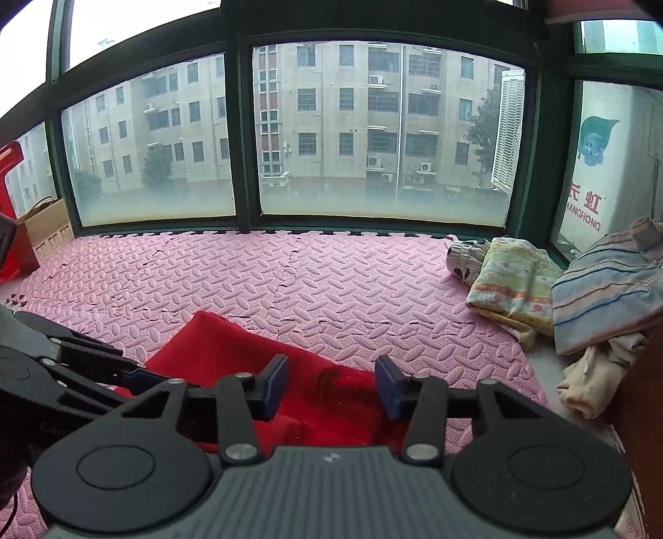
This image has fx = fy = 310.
Prompt: Point to the pink mat.
Response: (332,282)

